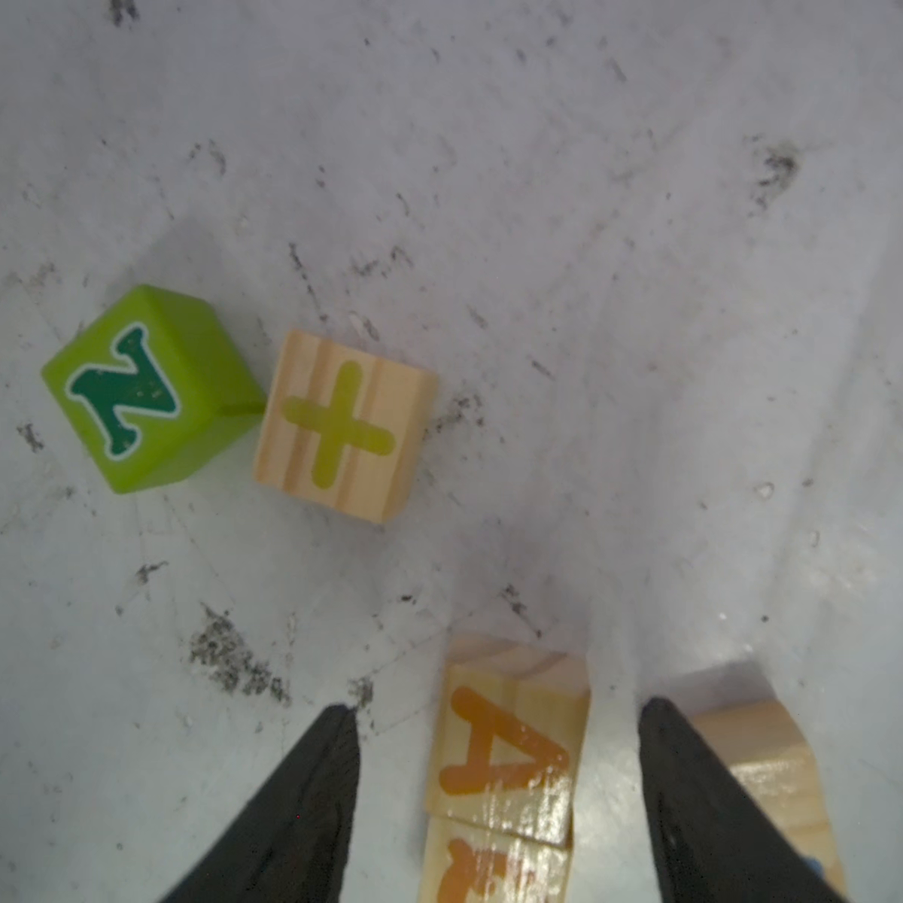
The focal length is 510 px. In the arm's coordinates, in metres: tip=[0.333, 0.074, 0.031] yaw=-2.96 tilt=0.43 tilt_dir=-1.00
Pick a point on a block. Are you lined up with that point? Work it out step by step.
Block: at (157, 393)
Going straight down, the gripper lands at: (500, 714)
Error right in the image ~ -0.067 m
Error up in the image ~ 0.058 m
Image right, in the arm's axes = (cos(yaw), sin(yaw)) = (cos(-2.96), sin(-2.96)) = (-0.984, -0.181)
Image up, in the arm's axes = (-sin(yaw), cos(yaw)) = (0.181, -0.984)
Move = error right * image right + error up * image up = -0.067 * (-0.984, -0.181) + 0.058 * (0.181, -0.984) = (0.076, -0.045) m
Goal = tip + move = (0.333, 0.074) + (0.076, -0.045) = (0.409, 0.029) m
Distance to move = sqrt(0.076**2 + (-0.045)**2) = 0.088 m
Lined up (within 0.02 m)? 0.088 >= 0.02, so no
